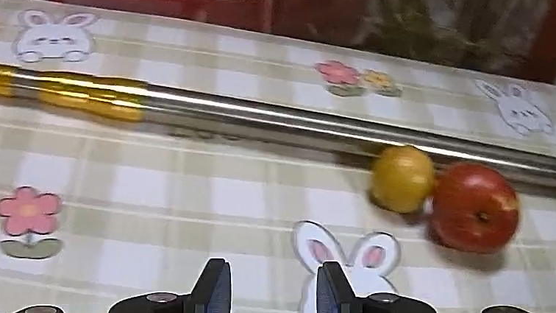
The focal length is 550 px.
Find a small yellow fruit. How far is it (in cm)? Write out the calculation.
Pixel: (401, 174)
Edge pixels: (400, 213), (405, 145)
Size in pixels = √((405 − 400)² + (213 − 145)²) = 68 px
True size ≈ 4.8 cm
Depth = focal length × true size / size in pixels = 550 × 4.8 / 68 = 38.8 cm
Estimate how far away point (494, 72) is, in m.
0.837
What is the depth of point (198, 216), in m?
0.350
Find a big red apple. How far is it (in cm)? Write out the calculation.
Pixel: (474, 204)
Edge pixels: (471, 251), (481, 164)
Size in pixels = √((481 − 471)² + (251 − 164)²) = 88 px
True size ≈ 5.9 cm
Depth = focal length × true size / size in pixels = 550 × 5.9 / 88 = 36.9 cm
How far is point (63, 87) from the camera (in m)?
0.381
